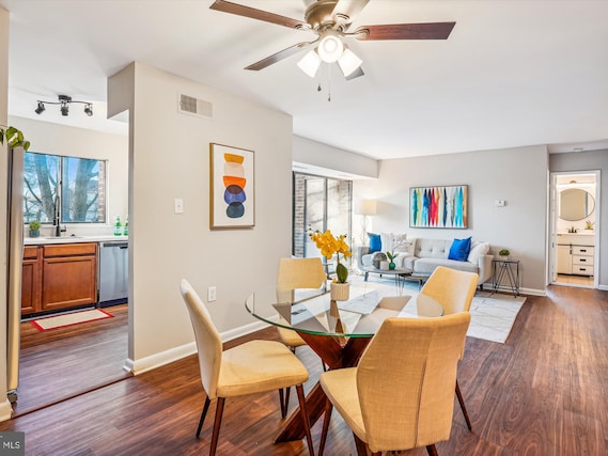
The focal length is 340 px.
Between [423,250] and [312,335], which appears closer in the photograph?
[312,335]

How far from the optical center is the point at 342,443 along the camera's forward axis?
185cm

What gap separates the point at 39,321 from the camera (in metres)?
3.70

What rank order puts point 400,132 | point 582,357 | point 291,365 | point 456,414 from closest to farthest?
point 291,365 → point 456,414 → point 582,357 → point 400,132

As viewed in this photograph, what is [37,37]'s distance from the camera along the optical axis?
87.4 inches

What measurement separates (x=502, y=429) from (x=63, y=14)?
11.4ft

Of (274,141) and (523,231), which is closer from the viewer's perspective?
(274,141)

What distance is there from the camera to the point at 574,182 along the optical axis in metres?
7.45

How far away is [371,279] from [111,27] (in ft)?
18.3

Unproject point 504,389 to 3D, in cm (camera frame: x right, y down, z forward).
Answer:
(142, 114, 249)

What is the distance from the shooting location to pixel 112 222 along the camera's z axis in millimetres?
4971

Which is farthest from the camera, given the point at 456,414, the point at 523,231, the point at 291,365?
the point at 523,231

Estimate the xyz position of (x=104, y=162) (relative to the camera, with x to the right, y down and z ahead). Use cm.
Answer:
(-289, -94, 488)

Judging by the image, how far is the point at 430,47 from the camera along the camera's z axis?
2413mm

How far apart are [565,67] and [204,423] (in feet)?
11.8

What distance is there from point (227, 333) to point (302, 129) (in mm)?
2858

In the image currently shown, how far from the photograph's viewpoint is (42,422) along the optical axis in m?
1.94

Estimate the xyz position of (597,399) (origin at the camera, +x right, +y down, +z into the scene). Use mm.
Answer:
(1959, 1149, 2370)

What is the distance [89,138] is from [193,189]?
2.80 meters

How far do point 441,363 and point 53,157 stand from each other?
512cm

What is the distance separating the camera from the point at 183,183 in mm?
2912

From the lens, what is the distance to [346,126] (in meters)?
4.54

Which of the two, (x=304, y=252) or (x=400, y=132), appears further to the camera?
(x=304, y=252)
